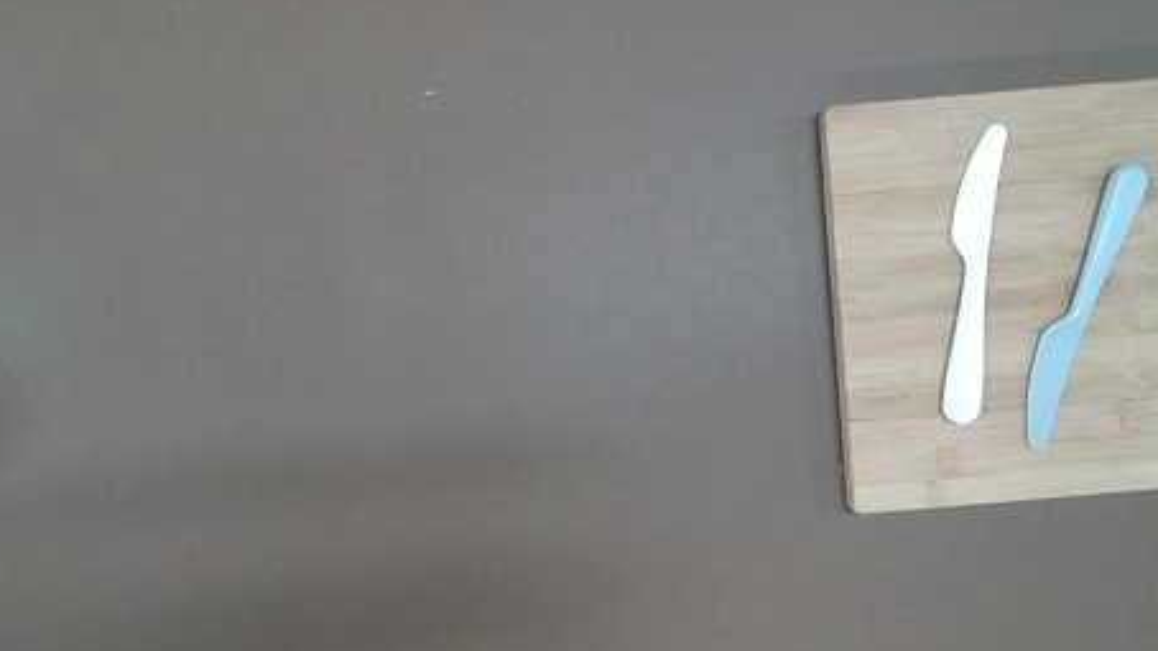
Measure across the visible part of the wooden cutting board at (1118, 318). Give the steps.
True size ≈ 23.7 cm
Edge pixels: (1099, 84), (1132, 488)
Size in the image = √((1132 - 1099)² + (488 - 84)²) = 405 px
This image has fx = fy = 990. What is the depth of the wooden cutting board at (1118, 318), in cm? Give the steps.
Distance = focal length × true size / size in the image = 990 × 23.7 / 405 = 57.9 cm
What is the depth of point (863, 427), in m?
0.580
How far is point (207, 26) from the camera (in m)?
0.582
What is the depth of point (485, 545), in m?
0.595
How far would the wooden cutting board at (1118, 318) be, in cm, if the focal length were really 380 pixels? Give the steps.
Distance = focal length × true size / size in the image = 380 × 23.7 / 405 = 22.2 cm
